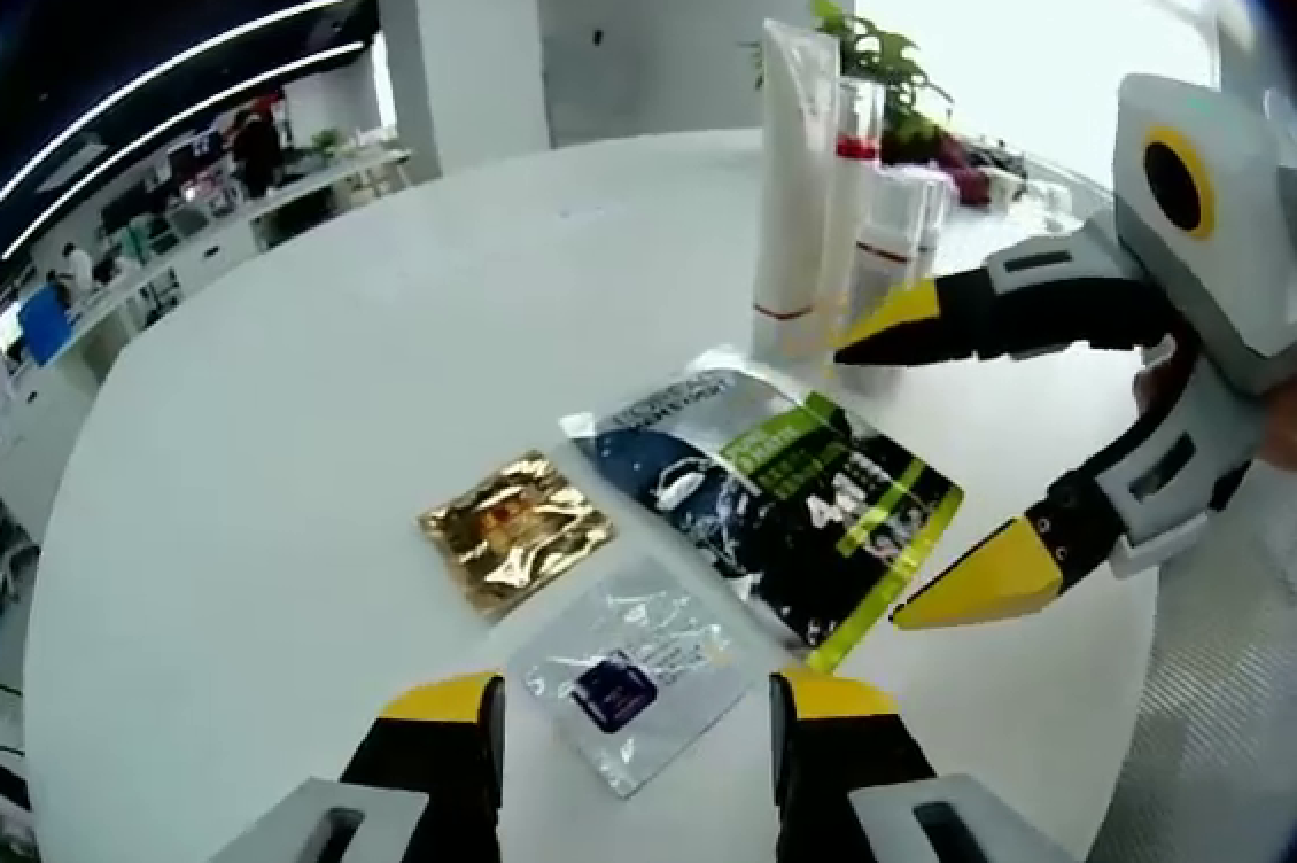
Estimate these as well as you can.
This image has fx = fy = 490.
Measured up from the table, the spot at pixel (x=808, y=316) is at 34 mm.
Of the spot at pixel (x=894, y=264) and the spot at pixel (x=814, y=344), the spot at pixel (x=814, y=344) is lower.
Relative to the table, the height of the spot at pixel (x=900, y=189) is 115 mm.
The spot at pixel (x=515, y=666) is 0 mm above the table.
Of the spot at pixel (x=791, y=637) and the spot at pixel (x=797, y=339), the spot at pixel (x=797, y=339) is higher.
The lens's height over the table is 155 mm.
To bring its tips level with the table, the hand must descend 30 mm.
